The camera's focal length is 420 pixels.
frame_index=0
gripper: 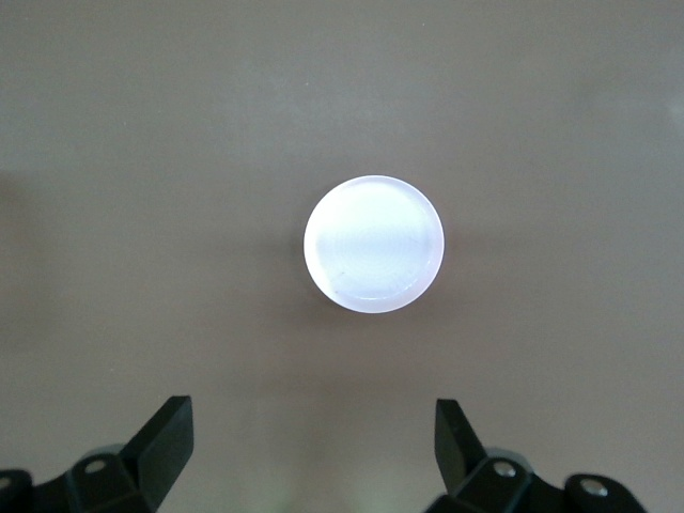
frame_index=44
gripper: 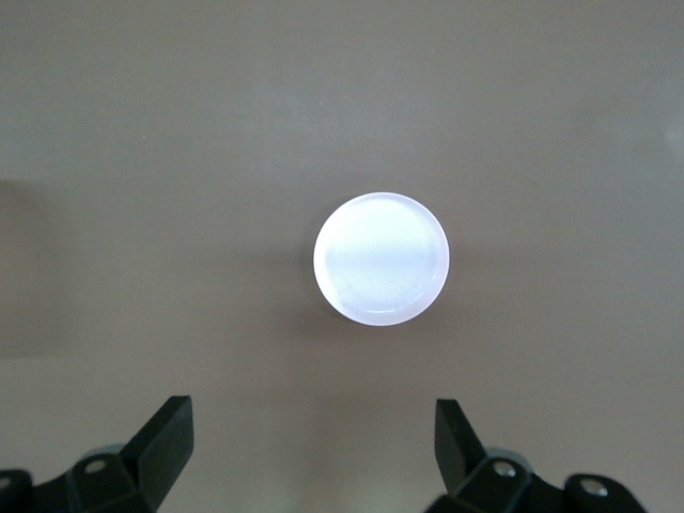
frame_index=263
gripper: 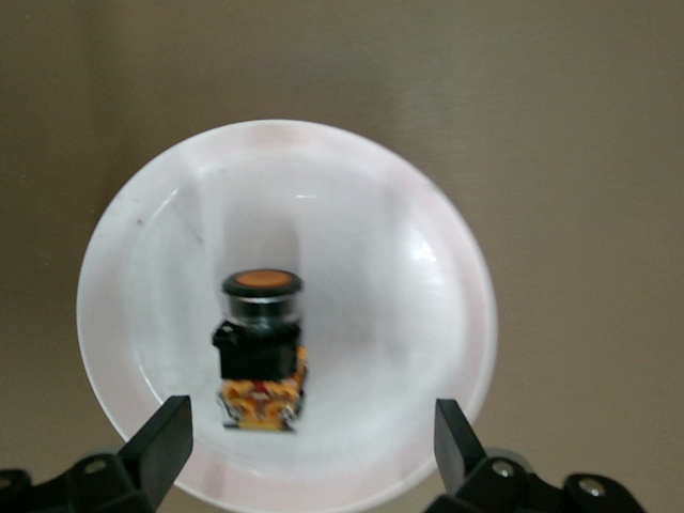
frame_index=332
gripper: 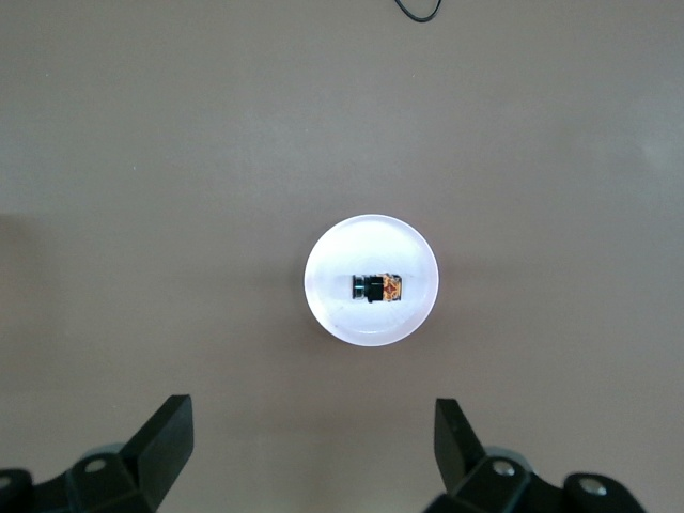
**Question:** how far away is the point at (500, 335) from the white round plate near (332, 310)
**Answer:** 0.248 metres

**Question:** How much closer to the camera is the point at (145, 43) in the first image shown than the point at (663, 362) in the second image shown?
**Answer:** 0.097 metres

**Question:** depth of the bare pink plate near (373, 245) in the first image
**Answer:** 0.562 metres

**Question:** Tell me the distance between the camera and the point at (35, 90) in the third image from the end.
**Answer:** 0.544 metres

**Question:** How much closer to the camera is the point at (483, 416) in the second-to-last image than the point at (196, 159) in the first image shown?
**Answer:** 0.333 metres

